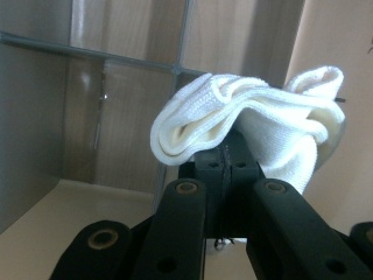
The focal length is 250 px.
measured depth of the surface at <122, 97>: 0.136 m
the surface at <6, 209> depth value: 0.102 m
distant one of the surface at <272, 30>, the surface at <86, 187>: the surface at <86, 187>
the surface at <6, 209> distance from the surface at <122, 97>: 0.072 m
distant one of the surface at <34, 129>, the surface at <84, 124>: the surface at <84, 124>
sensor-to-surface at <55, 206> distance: 0.126 m
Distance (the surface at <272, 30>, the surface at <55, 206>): 0.139 m
